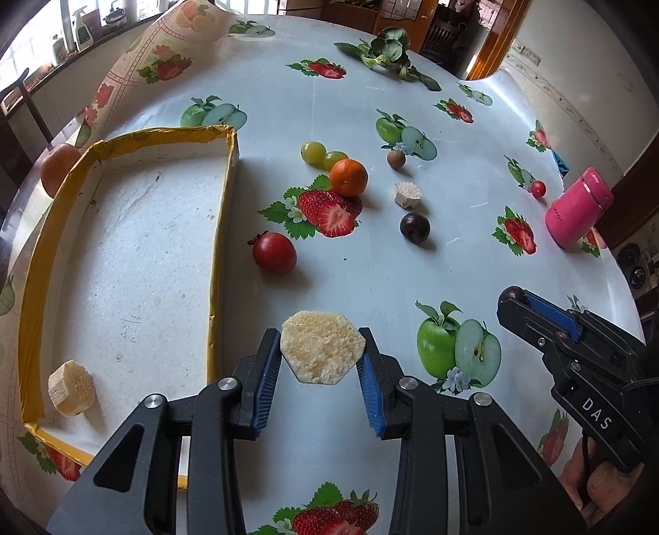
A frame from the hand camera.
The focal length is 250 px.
* **viewer distance to point [325, 405] (metres):** 0.155
* **camera-to-point [401, 392] distance (metres):** 0.075
* **deeper of point [393, 83] and point [477, 234]:** point [393, 83]
* **camera-to-point [377, 247] distance (metres):** 0.217
* **est. distance point [377, 247] to point [325, 405] (metres):** 0.136
* **closest to lens, point [462, 242] or point [496, 201]:** point [462, 242]
* **direct distance point [462, 242]–point [401, 392] (metres):** 0.212
